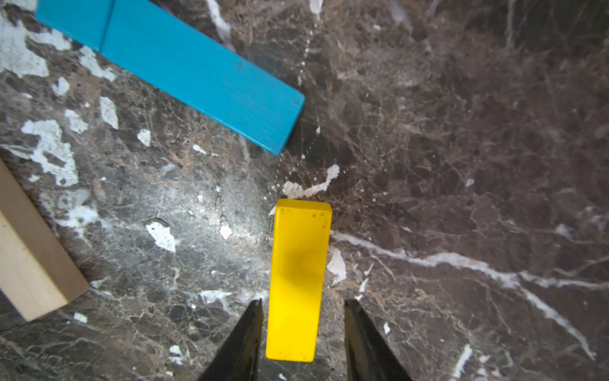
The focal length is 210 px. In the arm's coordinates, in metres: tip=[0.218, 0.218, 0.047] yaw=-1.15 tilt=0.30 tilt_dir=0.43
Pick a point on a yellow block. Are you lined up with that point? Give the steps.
Yellow block: at (299, 264)
Spot straight below the gripper: (303, 292)
Error right in the picture: about -0.001 m
Error up in the picture: about 0.014 m
Picture right, in the arm's axes = (cos(yaw), sin(yaw)) = (cos(-1.15), sin(-1.15)) = (0.408, -0.913)
Picture up, in the arm's axes = (-sin(yaw), cos(yaw)) = (0.913, 0.408)
Move = error right * picture right + error up * picture up = -0.001 * (0.408, -0.913) + 0.014 * (0.913, 0.408) = (0.012, 0.007) m
Target = tip + move = (0.218, 0.218) + (0.012, 0.007) = (0.230, 0.225) m
Length of the move = sqrt(0.012^2 + 0.007^2) = 0.014 m
Lined up (within 0.02 m)? 0.014 < 0.02, so yes
